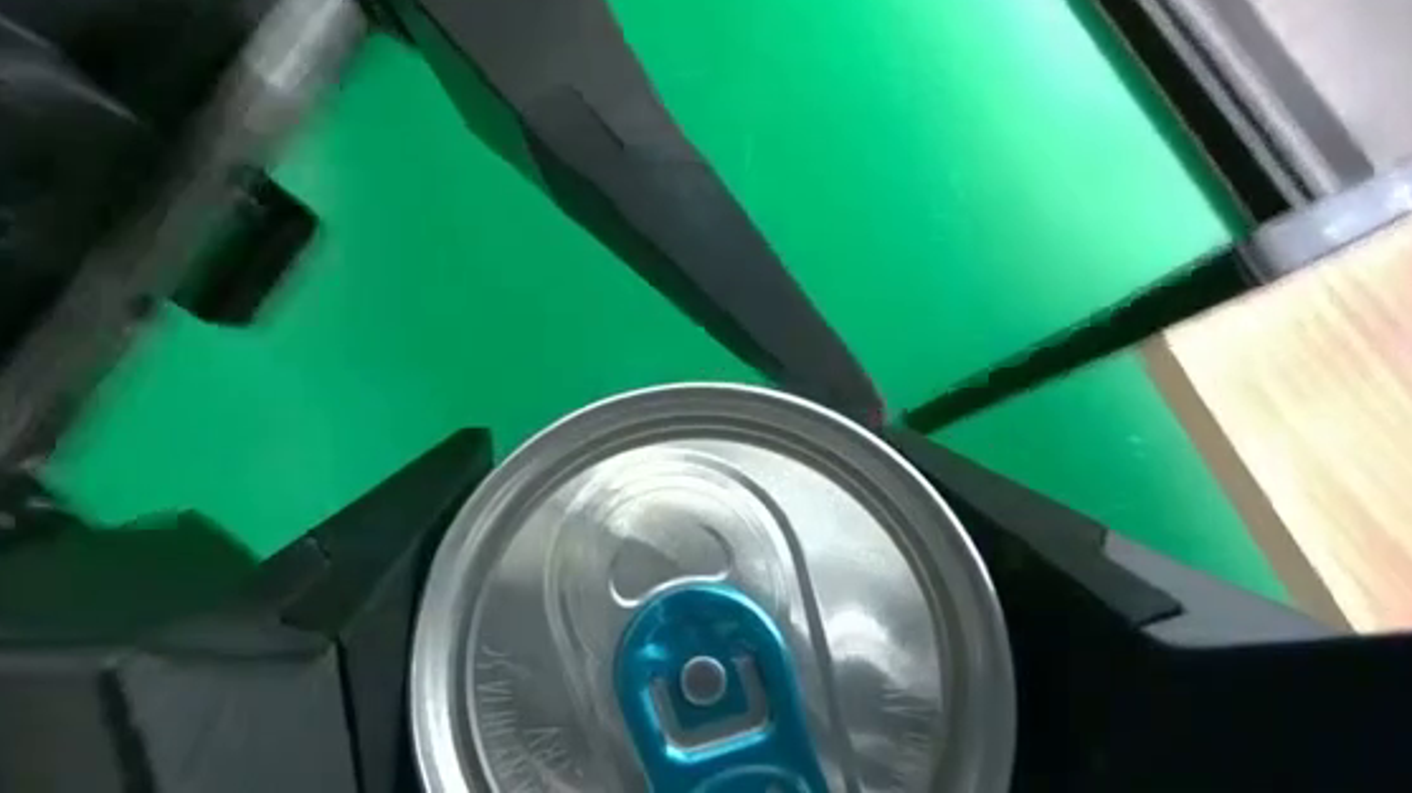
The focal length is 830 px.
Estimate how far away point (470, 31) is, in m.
0.084
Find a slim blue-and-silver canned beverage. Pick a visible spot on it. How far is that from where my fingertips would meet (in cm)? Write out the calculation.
Where the fingertips would meet: at (699, 471), depth ≈ 10.9 cm
Slim blue-and-silver canned beverage: at (711, 624), depth ≈ 7.1 cm
Ahead = object depth - fingertip depth = 7.1 - 10.9 = -3.8 cm
Right of the fingertips ≈ -0.3 cm
Down from the fingertips ≈ 0.7 cm
Distance = sqrt(ahead^2 + right^2 + down^2) = sqrt((-3.8)^2 + (-0.3)^2 + 0.7^2) = 3.9 cm
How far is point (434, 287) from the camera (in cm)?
33.9
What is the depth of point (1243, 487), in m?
0.186
